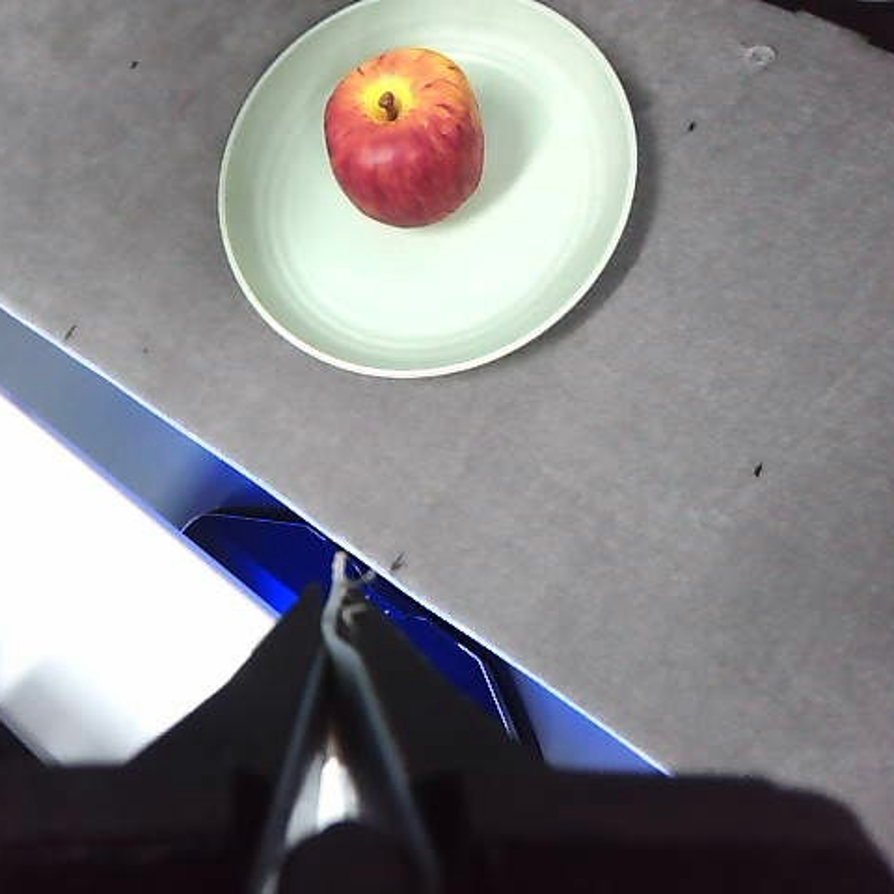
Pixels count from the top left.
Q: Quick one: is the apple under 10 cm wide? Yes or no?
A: yes
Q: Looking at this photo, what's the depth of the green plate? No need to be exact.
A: Around 41 cm.
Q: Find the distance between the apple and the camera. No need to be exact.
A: It's 35 cm away.
